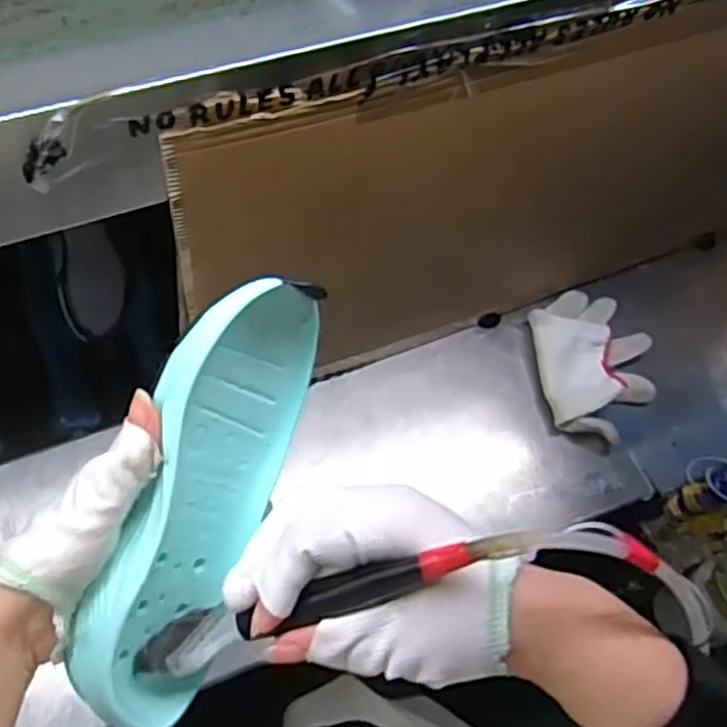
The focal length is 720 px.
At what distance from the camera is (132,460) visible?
0.32 metres

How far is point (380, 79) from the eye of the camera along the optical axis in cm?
39.0

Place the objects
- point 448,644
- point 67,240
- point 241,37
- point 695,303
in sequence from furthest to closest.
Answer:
point 695,303 > point 67,240 > point 241,37 > point 448,644

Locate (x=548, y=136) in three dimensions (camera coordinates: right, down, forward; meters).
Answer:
(0.163, -0.207, 0.657)

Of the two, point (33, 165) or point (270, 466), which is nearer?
point (33, 165)

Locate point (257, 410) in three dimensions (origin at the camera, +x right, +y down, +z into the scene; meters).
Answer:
(-0.057, 0.023, 0.375)

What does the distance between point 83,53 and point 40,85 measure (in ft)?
0.10

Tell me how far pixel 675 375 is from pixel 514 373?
161 mm

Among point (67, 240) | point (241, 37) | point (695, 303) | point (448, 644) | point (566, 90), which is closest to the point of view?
point (448, 644)

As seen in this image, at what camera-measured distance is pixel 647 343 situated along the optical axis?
0.78 meters

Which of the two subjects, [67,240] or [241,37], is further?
[67,240]

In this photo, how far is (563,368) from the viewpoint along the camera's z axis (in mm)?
741

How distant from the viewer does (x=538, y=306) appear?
791 mm

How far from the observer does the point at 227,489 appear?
368mm

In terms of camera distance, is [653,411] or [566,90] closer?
[566,90]

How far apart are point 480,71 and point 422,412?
0.39 metres

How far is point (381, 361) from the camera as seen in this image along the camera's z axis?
2.443 ft

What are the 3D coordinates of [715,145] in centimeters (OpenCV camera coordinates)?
(33.4, -21.4, 72.7)

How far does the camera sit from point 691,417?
776 mm

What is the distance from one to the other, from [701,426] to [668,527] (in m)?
0.10

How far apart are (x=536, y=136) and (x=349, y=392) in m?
0.30

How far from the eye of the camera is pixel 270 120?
37.0cm

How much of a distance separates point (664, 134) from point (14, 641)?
0.65 meters
